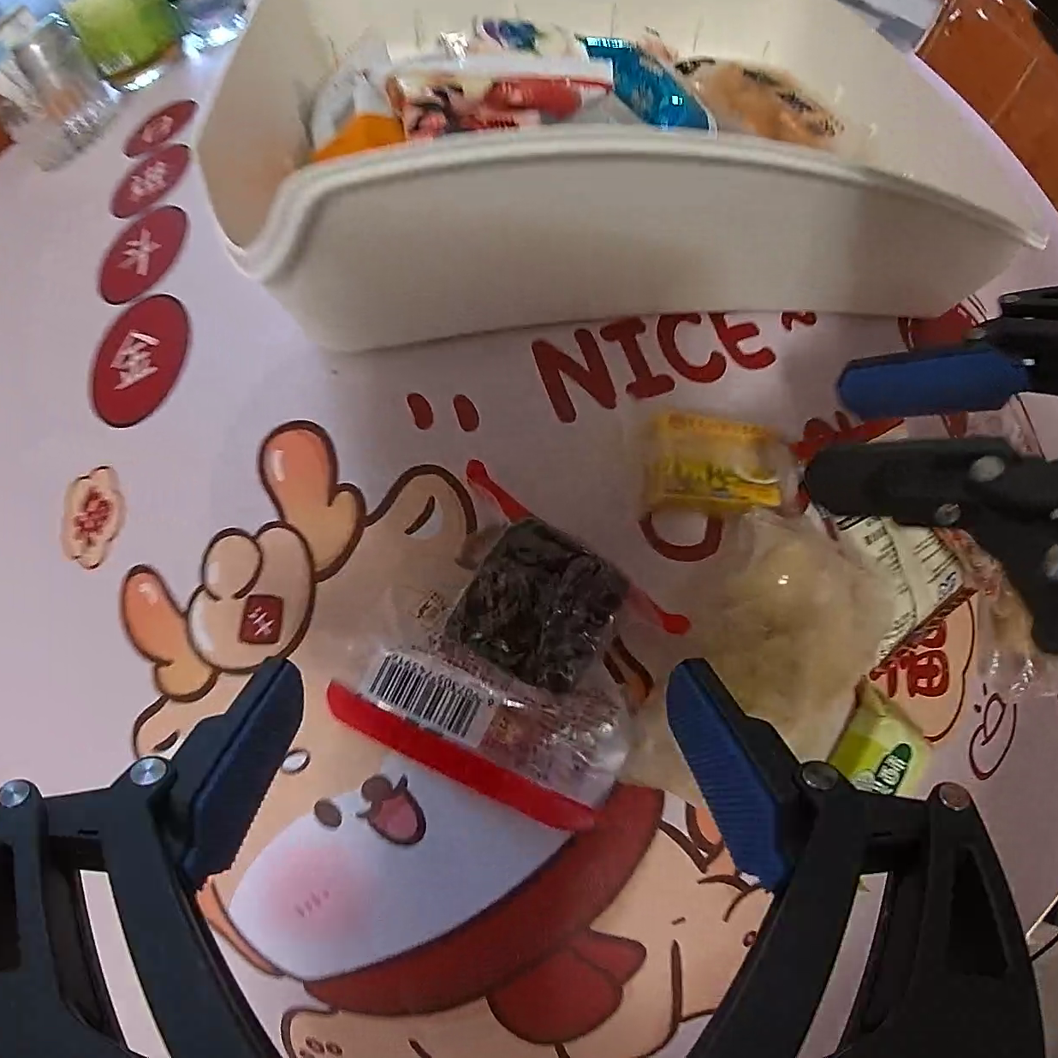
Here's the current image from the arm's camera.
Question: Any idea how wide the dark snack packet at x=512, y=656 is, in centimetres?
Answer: 4.0 centimetres

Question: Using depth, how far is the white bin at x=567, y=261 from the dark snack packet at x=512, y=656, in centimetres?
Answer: 10.9 centimetres

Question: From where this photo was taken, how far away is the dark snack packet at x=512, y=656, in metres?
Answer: 0.135 metres

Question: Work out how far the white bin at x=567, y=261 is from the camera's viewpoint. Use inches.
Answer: 5.2 inches

